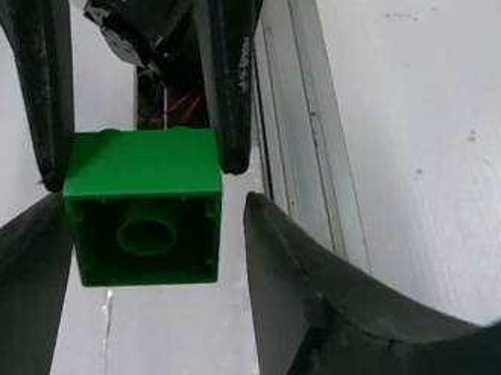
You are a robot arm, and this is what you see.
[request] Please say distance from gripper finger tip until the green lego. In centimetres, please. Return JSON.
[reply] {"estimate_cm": 2.5}
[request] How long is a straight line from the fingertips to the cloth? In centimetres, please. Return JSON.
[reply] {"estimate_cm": null}
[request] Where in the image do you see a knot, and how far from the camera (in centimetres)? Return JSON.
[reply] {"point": null, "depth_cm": null}
